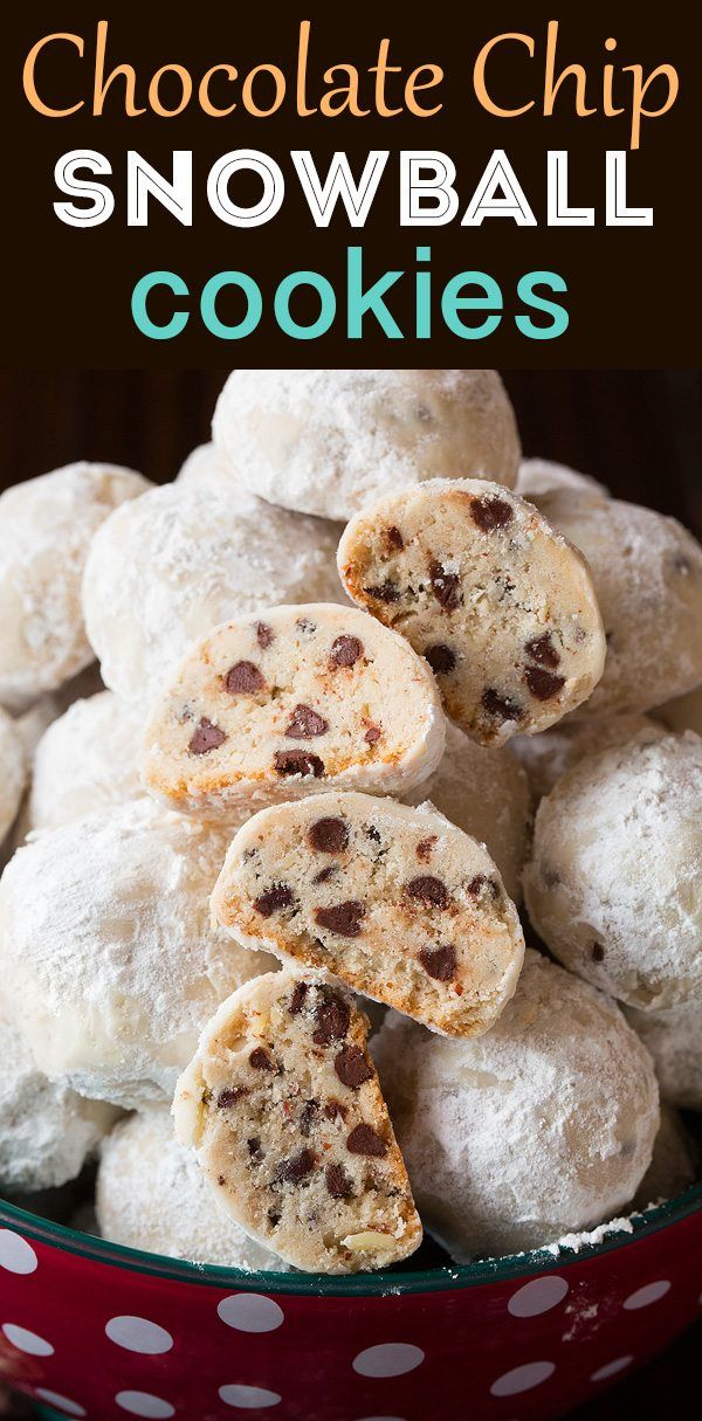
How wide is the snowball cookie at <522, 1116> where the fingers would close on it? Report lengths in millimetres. 37 millimetres, roughly.
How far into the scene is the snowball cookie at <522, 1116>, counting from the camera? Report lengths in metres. Around 0.283 metres.
